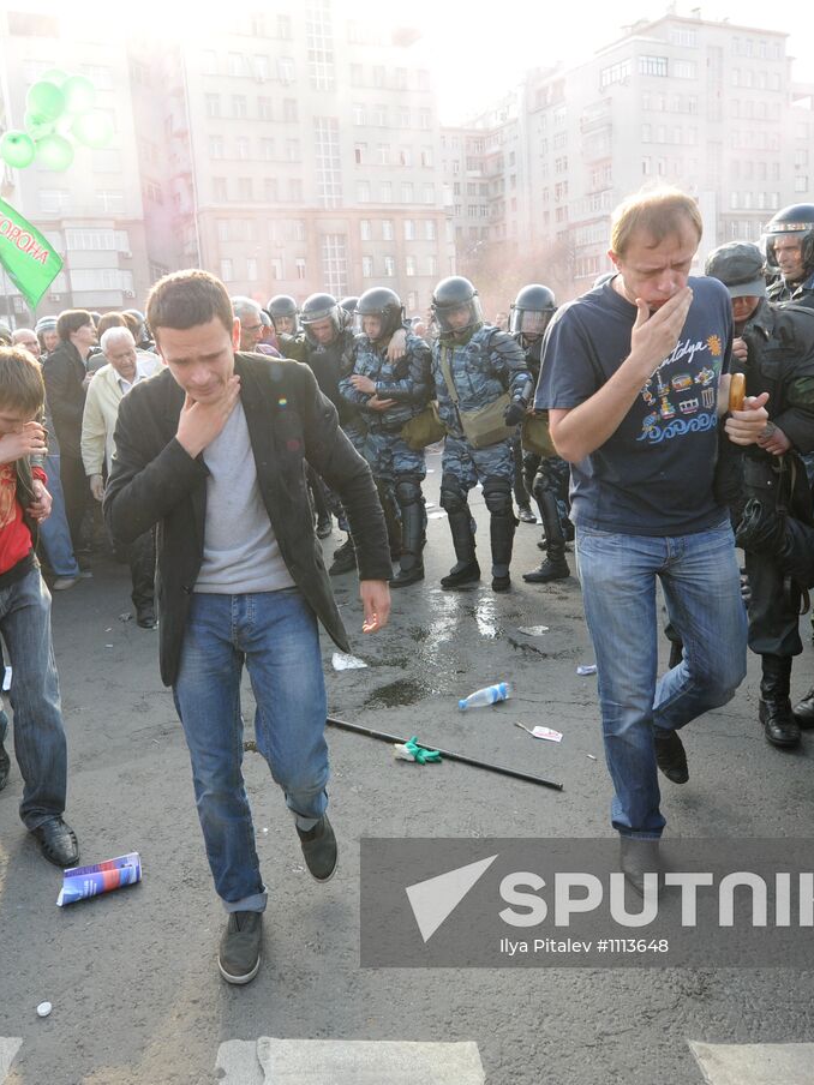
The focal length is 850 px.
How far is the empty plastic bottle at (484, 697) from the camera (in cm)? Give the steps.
Opposite edges: (458, 707), (510, 688)
Real span ≈ 29.9 cm
Span in pixels = √((510 - 458)² + (707 - 688)²) = 55 px
Depth = focal length · real span / span in pixels = 850 · 29.9 / 55 = 462.1 cm
